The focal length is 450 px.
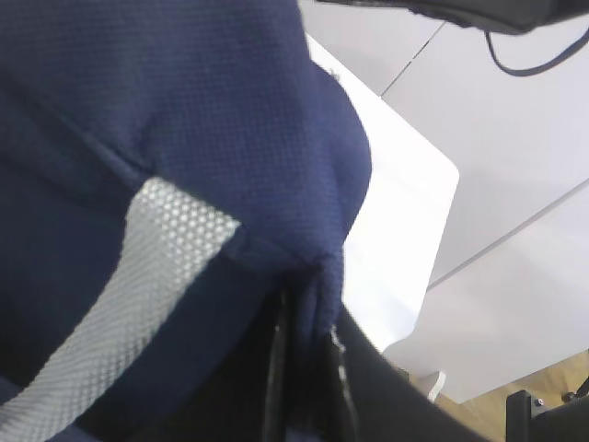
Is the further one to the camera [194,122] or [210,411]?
[194,122]

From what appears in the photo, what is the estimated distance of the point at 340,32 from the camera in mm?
910

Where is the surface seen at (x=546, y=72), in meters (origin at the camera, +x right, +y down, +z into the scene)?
(0.446, -0.237, 0.811)

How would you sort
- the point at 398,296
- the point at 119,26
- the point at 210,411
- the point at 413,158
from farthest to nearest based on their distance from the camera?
the point at 413,158 → the point at 398,296 → the point at 119,26 → the point at 210,411

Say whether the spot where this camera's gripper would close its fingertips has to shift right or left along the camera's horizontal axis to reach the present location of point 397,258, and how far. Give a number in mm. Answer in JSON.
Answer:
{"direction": "right", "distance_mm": 115}

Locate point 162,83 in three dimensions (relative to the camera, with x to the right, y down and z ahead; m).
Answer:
(-0.028, -0.026, 0.096)

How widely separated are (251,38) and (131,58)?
0.03 m

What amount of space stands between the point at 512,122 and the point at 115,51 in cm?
92.1

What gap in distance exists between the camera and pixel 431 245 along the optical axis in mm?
580

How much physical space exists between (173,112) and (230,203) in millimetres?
23

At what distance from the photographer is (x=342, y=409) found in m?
0.07

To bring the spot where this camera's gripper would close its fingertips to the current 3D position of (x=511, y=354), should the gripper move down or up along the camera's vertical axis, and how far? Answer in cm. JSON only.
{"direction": "down", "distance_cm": 39.0}

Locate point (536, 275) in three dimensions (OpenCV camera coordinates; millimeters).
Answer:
(570, 165, 1080)

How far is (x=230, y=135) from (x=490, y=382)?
1.56 metres

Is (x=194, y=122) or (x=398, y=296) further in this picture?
(x=398, y=296)

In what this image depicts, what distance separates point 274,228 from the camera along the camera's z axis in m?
0.10

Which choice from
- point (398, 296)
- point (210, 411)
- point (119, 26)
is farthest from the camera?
point (398, 296)

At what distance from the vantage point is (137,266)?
0.328 ft

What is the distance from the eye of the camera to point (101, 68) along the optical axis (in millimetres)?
95

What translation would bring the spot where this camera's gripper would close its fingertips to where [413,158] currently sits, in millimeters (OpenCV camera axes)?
(184, -106, 590)

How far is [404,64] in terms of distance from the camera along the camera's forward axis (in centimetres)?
90.2

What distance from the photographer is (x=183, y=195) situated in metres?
0.10

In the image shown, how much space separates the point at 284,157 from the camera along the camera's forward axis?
9.8cm

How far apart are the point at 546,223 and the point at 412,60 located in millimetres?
459

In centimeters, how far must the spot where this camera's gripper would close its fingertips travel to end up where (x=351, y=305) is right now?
32.2

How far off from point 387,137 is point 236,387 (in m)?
0.66

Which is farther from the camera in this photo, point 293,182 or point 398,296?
point 398,296
